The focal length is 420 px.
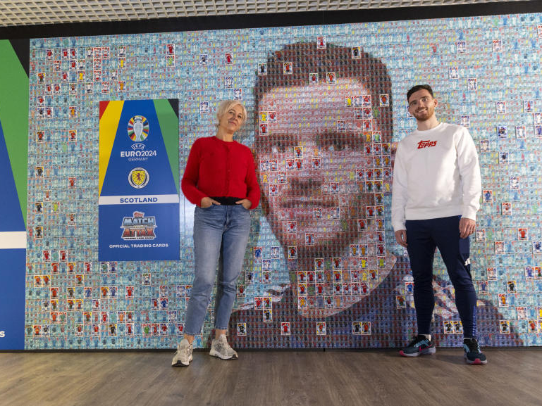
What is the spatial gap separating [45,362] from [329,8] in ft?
10.0

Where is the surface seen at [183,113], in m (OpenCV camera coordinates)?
(-0.63, -0.64, 2.96)

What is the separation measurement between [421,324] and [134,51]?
2.71 m

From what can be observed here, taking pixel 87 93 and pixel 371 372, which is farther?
pixel 87 93

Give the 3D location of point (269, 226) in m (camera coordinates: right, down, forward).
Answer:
(-0.01, 0.16, 2.90)

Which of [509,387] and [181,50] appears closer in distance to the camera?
[509,387]

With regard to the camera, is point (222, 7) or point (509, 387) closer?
point (509, 387)

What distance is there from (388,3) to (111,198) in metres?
2.40

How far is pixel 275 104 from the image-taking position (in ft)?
9.74

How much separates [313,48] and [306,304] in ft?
5.94

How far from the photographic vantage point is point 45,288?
2.89 meters

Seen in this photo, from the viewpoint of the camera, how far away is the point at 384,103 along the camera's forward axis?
117 inches

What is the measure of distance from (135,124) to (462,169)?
7.11 feet

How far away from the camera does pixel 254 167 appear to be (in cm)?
276

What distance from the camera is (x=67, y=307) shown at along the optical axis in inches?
113

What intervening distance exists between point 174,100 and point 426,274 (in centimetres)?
205

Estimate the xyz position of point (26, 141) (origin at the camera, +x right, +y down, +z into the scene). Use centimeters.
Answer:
(-181, -46, 298)

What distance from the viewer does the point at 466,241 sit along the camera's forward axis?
8.12 ft

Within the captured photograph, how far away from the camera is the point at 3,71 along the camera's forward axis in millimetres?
3024

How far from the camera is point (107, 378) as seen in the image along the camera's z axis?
84.4 inches

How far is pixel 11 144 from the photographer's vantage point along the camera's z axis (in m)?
2.98
